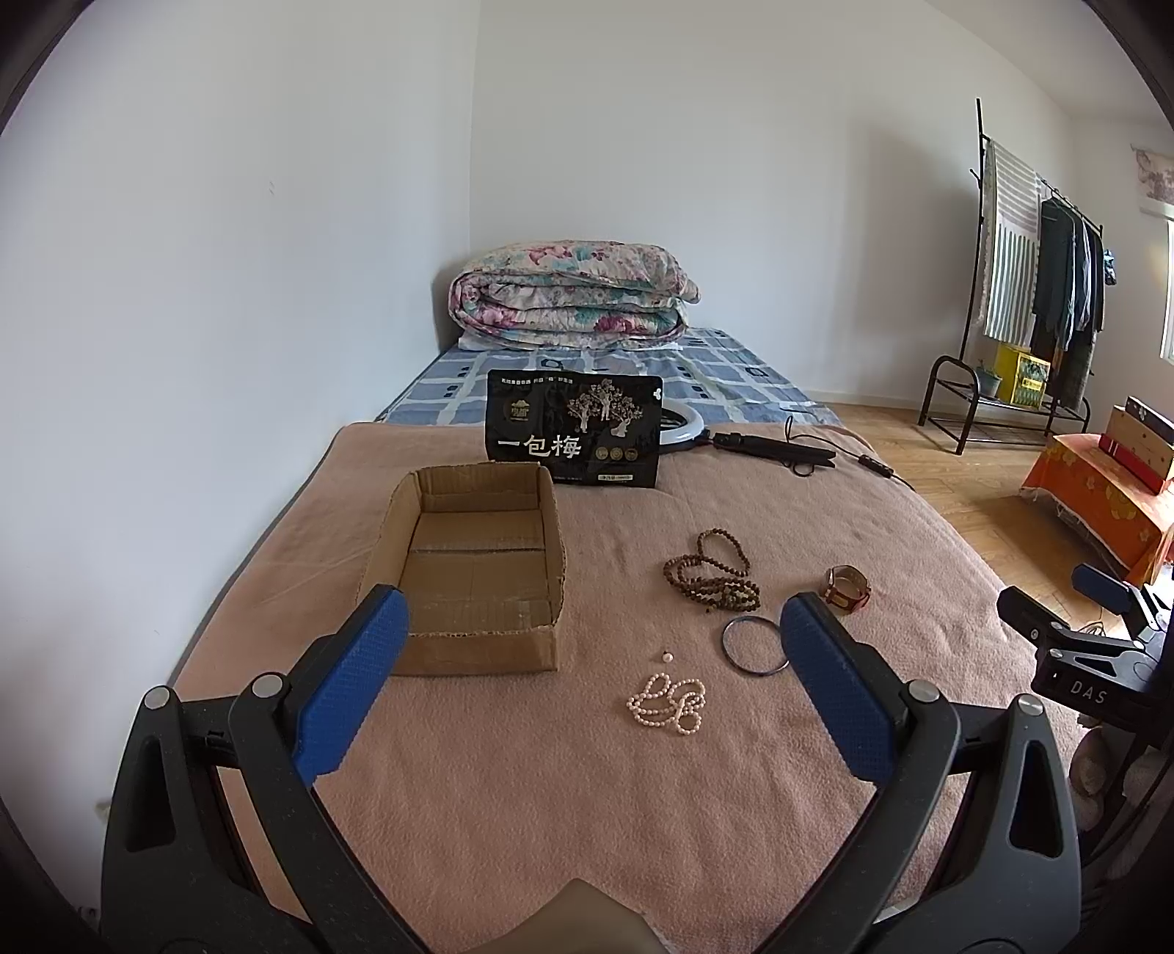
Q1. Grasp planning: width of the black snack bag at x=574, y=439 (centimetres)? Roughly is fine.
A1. Approx. 15 cm.

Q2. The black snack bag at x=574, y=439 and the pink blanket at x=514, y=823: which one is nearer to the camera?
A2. The pink blanket.

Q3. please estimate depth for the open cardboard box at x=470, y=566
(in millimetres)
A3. Approx. 454 mm.

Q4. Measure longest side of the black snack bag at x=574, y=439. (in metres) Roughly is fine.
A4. Approx. 0.24 m.

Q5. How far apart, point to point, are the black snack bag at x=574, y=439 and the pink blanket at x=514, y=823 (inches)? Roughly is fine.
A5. Approx. 18 in.

